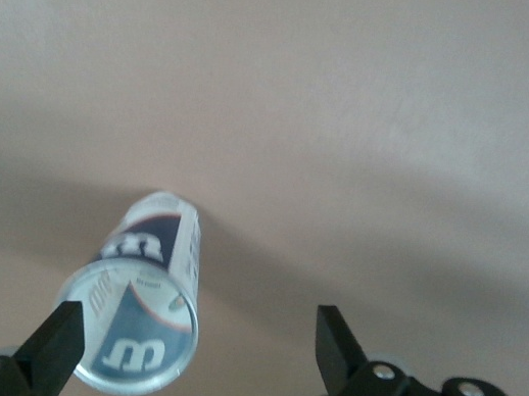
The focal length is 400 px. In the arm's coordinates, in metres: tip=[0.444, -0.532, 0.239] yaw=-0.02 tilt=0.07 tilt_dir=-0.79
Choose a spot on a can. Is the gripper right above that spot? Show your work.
Can: pixel (157, 275)
Spot straight below the gripper: (204, 206)
Offset right in the image ≈ -0.025 m
Offset up in the image ≈ -0.001 m
Image right, in the arm's axes = (cos(yaw), sin(yaw)) = (cos(-0.02), sin(-0.02)) = (1.000, -0.020)
Image up, in the arm's axes = (-sin(yaw), cos(yaw)) = (0.020, 1.000)
Move = offset right × image right + offset up × image up = -0.025 × (1.000, -0.020) + (-0.001) × (0.020, 1.000) = (-0.025, -0.001) m
New position = tip + move = (0.444, -0.532) + (-0.025, -0.001) = (0.419, -0.533) m
Distance to move = √((-0.025)² + (-0.001)²) = 0.025 m
Lined up (within 0.02 m)? 0.025 ≥ 0.02, so no
